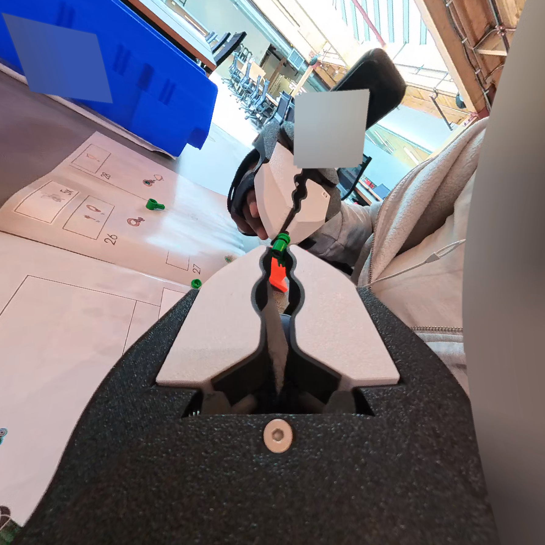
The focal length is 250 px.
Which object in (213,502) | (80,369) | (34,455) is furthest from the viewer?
(80,369)

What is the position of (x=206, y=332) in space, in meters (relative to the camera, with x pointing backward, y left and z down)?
(-0.079, 0.020, 0.019)

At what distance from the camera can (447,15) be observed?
316.3 centimetres

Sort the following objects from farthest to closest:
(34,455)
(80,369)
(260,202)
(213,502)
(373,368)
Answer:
1. (260,202)
2. (80,369)
3. (34,455)
4. (373,368)
5. (213,502)

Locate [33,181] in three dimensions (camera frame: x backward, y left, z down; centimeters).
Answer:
(-17.5, 16.7, -6.4)

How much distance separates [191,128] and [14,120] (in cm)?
15.9

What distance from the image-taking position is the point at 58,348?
11.9 cm

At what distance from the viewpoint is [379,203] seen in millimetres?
409

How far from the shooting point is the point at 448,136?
440.3 cm

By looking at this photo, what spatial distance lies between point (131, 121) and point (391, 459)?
0.374 meters

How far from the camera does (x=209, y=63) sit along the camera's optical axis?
1.304 m

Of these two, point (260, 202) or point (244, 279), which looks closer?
point (244, 279)

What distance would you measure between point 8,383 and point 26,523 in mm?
83

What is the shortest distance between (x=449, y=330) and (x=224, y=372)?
0.205 metres

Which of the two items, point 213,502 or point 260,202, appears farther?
point 260,202

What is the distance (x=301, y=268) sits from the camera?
0.106m

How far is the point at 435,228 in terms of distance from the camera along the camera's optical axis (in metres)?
0.300

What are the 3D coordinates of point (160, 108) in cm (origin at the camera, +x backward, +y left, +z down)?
(-28.5, 13.0, -19.2)

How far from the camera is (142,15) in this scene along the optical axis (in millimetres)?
1207

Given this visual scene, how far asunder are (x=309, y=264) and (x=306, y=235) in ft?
0.187

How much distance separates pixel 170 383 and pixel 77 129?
0.306 m

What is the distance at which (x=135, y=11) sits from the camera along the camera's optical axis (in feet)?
3.951

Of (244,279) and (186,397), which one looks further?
(244,279)
